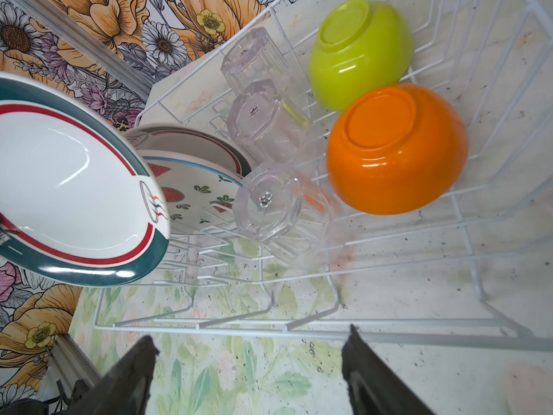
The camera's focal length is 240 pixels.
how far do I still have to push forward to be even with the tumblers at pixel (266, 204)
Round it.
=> Roughly 5 in ahead of the tips.
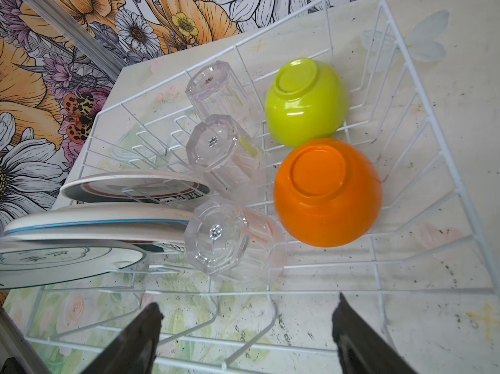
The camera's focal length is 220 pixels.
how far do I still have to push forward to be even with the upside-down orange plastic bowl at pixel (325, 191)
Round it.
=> Roughly 5 in ahead of the tips.
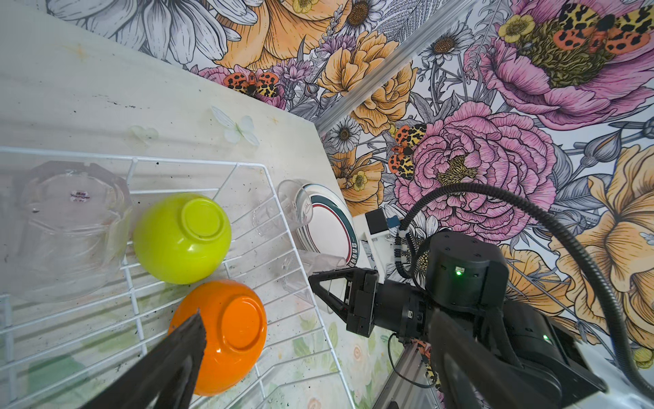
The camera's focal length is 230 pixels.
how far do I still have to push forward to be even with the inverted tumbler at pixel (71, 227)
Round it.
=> Roughly 3 in ahead of the tips.
